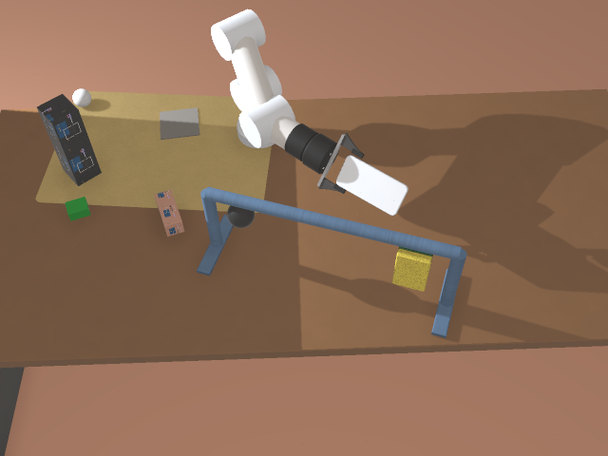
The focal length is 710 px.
what depth is the ball located at (239, 217) at
Tell me briefly.

Roughly 4.7 feet.

the depth at the phone located at (371, 185)? Tell me briefly.

Roughly 4.8 feet.

Is it the box located at (69, 139) or the sponge located at (411, 268) that's farther from the camera? Answer in a sentence.

The box is further.

Find the distance between point (166, 218) and the camera. Answer in a sentence.

Point (166, 218) sits about 5.2 feet away.

From the camera, how far is point (21, 272)? Tell me briefly.

5.1 feet from the camera.

Which one's nearer, point (377, 384) or point (49, 192)? Answer in a sentence.

Point (49, 192) is the nearer one.

Give me the depth of point (449, 308). Tell me briefly.

About 4.8 feet from the camera.

nearer the camera? point (402, 35) or point (423, 270)
Answer in a sentence.

It's point (423, 270).

